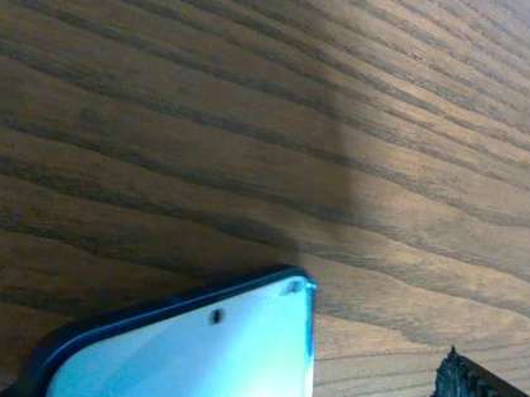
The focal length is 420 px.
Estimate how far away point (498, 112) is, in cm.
15.5
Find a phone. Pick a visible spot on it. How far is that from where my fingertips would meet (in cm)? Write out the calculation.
Where the fingertips would meet: at (262, 376), depth ≈ 9.5 cm
Phone: at (170, 381), depth ≈ 8.7 cm
Forward = object depth - fingertip depth = 8.7 - 9.5 = -0.8 cm
Right of the fingertips ≈ -1.9 cm
Down from the fingertips ≈ -0.2 cm
Distance = sqrt(forward^2 + right^2 + down^2) = sqrt((-0.8)^2 + (-1.9)^2 + (-0.2)^2) = 2.1 cm
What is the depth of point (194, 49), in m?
0.096
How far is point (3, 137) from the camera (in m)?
0.081
